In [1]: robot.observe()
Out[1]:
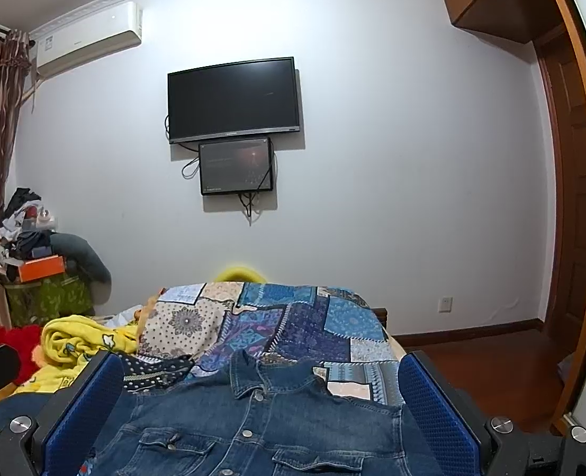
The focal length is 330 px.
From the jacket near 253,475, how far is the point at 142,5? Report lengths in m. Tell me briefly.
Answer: ~2.45 meters
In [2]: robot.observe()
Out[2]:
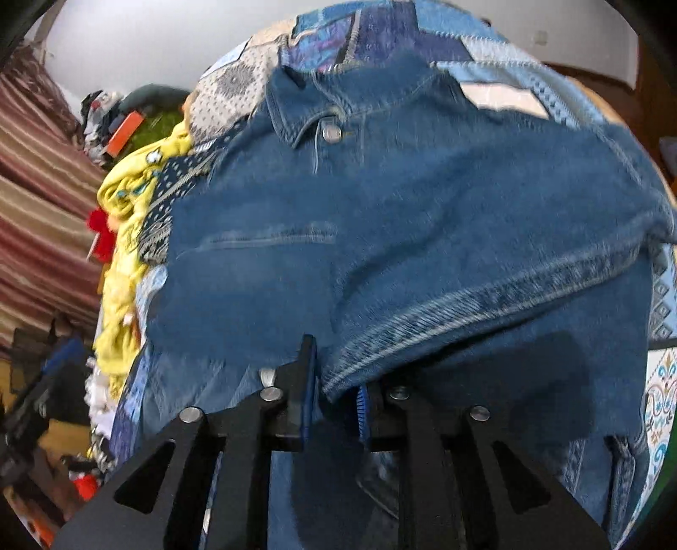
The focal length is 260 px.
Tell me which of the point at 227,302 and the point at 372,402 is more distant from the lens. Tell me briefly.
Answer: Probably the point at 227,302.
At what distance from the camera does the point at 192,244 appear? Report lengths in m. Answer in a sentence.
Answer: The camera is 0.25 meters from the point at 192,244.
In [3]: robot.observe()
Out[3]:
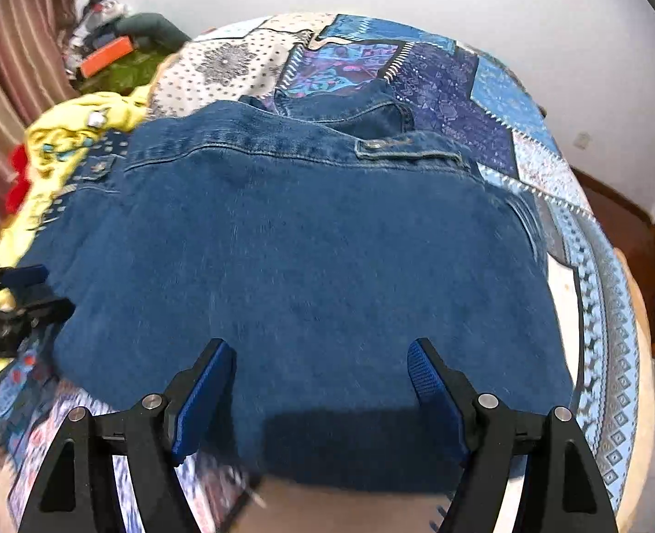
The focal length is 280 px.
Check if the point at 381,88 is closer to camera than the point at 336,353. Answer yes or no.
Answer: no
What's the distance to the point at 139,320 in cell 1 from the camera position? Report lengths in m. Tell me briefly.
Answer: Estimated at 0.88 meters.
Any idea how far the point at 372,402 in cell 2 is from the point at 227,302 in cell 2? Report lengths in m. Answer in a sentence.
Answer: I get 0.14 meters.
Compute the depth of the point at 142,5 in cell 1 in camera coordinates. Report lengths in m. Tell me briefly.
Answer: Looks like 1.61 meters.
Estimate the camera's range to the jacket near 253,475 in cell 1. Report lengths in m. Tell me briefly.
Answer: Around 0.36 meters.
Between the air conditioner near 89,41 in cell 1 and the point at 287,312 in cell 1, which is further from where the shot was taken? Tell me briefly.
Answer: the air conditioner near 89,41 in cell 1
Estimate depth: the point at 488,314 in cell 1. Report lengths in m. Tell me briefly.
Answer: Depth: 1.87 meters.
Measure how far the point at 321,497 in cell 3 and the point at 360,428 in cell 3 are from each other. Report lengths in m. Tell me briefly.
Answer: 0.05 meters
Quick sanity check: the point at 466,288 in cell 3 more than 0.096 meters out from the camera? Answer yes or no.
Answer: yes
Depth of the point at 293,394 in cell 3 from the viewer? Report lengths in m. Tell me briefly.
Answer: Depth: 0.10 meters.
